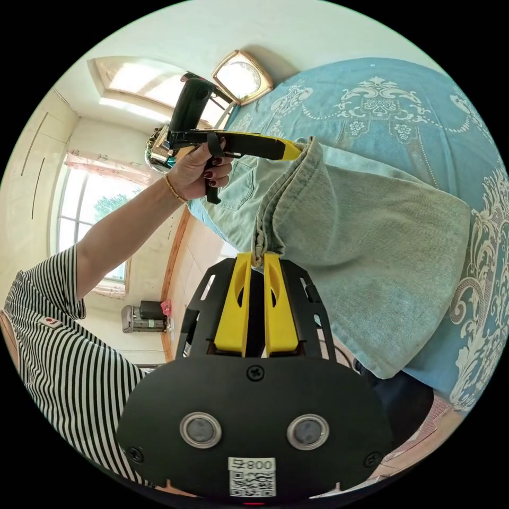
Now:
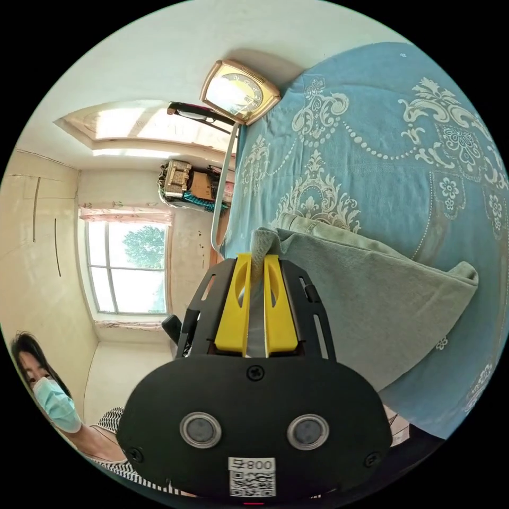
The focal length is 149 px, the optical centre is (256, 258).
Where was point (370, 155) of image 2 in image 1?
[309, 118]
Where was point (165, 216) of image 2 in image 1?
[144, 178]
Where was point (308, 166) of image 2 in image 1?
[270, 129]
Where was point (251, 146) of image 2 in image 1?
[238, 120]
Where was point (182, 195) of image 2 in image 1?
[166, 160]
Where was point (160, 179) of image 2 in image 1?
[150, 140]
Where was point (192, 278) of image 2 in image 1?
[155, 247]
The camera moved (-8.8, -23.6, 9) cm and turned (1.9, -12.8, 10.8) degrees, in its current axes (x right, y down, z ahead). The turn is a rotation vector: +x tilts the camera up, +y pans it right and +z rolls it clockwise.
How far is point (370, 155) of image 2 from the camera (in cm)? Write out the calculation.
Match in image 1: (309, 118)
Lens distortion: too large to triangulate
Estimated depth ≈ 20.9 cm
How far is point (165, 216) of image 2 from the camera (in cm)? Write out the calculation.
Match in image 1: (144, 178)
Lens distortion: too large to triangulate
Estimated depth ≈ 243.0 cm
